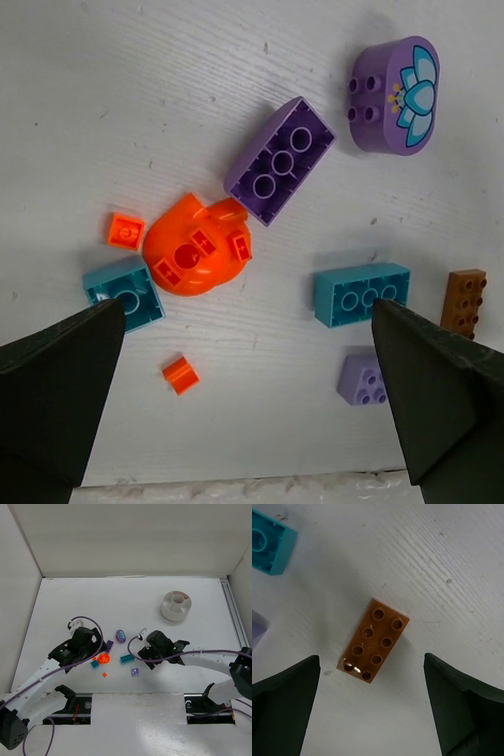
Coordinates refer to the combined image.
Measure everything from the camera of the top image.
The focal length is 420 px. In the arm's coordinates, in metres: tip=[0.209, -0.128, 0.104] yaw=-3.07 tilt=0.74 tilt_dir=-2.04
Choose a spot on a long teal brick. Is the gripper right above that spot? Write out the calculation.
Long teal brick: pixel (363, 292)
Where the gripper would land: (186, 257)
Error right in the image ≈ 0.116 m
Error up in the image ≈ -0.038 m
Image right, in the arm's axes = (cos(yaw), sin(yaw)) = (cos(-3.07), sin(-3.07)) = (-0.997, -0.072)
Image up, in the arm's axes = (-sin(yaw), cos(yaw)) = (0.072, -0.997)
Move = error right * image right + error up * image up = 0.116 * (-0.997, -0.072) + (-0.038) * (0.072, -0.997) = (-0.118, 0.030) m
Target = tip + move = (0.209, -0.128) + (-0.118, 0.030) = (0.091, -0.098) m
Length of the move = sqrt((-0.118)^2 + 0.030^2) = 0.122 m
Lined up (within 0.02 m)? 0.122 >= 0.02, so no
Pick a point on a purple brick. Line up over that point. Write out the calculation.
Purple brick: pixel (279, 160)
Where the gripper would land: (186, 257)
Error right in the image ≈ 0.055 m
Error up in the image ≈ 0.047 m
Image right, in the arm's axes = (cos(yaw), sin(yaw)) = (cos(-3.07), sin(-3.07)) = (-0.997, -0.072)
Image up, in the arm's axes = (-sin(yaw), cos(yaw)) = (0.072, -0.997)
Move = error right * image right + error up * image up = 0.055 * (-0.997, -0.072) + 0.047 * (0.072, -0.997) = (-0.051, -0.051) m
Target = tip + move = (0.209, -0.128) + (-0.051, -0.051) = (0.158, -0.179) m
Length of the move = sqrt((-0.051)^2 + (-0.051)^2) = 0.072 m
Lined up already (within 0.02 m)? 0.072 >= 0.02, so no
